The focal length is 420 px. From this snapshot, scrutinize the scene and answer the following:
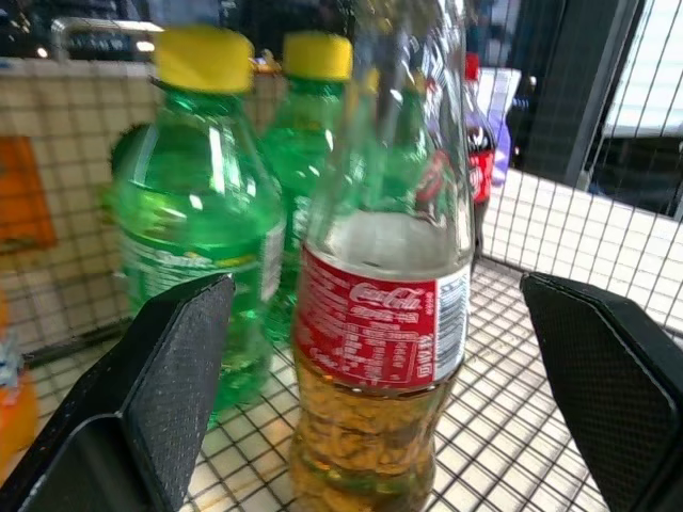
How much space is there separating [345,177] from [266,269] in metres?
0.066

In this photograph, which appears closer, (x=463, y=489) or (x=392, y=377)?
(x=392, y=377)

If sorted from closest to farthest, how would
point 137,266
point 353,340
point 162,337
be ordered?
point 162,337 < point 353,340 < point 137,266

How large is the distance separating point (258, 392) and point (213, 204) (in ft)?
0.330

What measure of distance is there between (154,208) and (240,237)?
0.098 feet

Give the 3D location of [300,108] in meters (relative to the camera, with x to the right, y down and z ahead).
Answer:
(-0.019, -0.068, 0.192)

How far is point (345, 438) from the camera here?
13.4cm

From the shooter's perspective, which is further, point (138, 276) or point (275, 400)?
point (275, 400)

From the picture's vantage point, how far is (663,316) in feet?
1.006

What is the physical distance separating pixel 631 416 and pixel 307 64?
0.172 meters

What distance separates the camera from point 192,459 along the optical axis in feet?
0.244

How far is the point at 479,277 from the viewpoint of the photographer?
34.1 cm

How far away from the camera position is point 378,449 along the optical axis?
133mm

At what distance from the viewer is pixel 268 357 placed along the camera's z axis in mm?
200

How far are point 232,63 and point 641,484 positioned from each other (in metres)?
0.143

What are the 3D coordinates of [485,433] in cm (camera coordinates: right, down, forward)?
(7.1, 8.8, 20.8)

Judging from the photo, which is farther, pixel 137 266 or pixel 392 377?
pixel 137 266

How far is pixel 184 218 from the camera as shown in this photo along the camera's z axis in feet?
0.465

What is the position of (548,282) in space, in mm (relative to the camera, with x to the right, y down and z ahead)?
(45, 5, 93)

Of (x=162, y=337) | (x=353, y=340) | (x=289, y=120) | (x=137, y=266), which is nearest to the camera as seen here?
(x=162, y=337)

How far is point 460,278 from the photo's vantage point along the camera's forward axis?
114 mm

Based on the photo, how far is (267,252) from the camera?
0.160 meters

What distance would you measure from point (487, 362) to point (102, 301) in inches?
9.18
